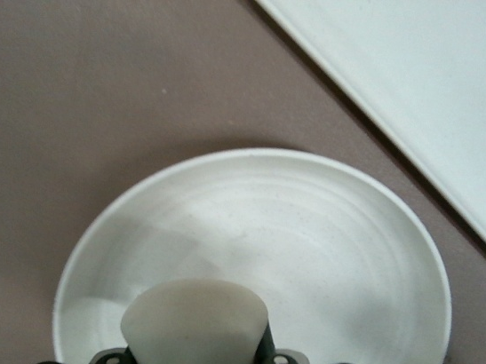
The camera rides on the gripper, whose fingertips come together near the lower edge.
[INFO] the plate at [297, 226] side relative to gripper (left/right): right
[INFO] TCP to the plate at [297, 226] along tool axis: 0.015 metres
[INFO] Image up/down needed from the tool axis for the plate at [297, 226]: up
